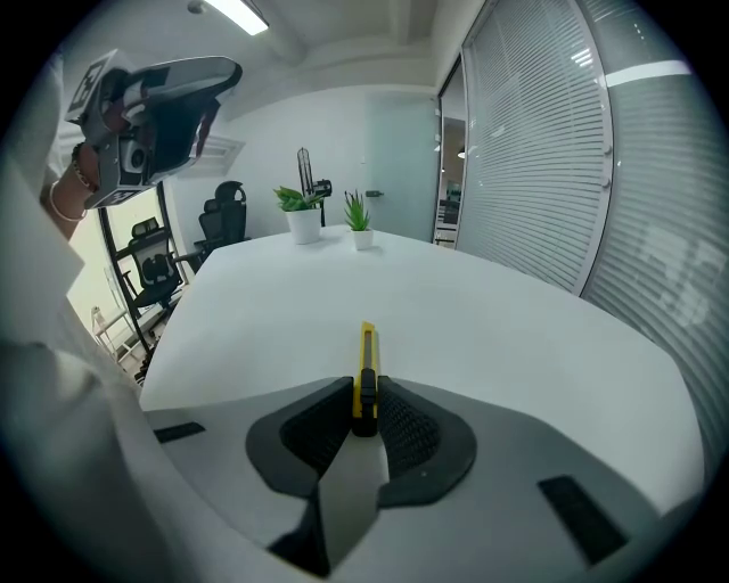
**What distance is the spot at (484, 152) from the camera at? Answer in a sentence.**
The camera's distance to the spot at (484, 152) comes out to 774 mm.

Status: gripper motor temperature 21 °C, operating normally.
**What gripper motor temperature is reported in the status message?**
The reported gripper motor temperature is 21 °C.

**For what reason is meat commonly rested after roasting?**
Resting allows the juices to redistribute, so that less liquid is lost when the meat is carved.

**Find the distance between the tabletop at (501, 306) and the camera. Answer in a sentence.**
The camera is separated from the tabletop at (501, 306) by 202 mm.

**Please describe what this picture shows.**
A black gripper holds a yellow utility knife over a white table in an office, with two potted plants and several chairs beyond it.

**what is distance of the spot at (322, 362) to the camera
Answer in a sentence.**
Along the camera's viewing axis, the spot at (322, 362) is 138 mm out.

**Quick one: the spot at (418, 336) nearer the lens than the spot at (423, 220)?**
Yep.

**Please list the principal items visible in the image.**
Table, potted plants, utility knife, office chairs, gripper, glass partition.

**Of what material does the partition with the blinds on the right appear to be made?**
It appears to be made of glass set in a frame.

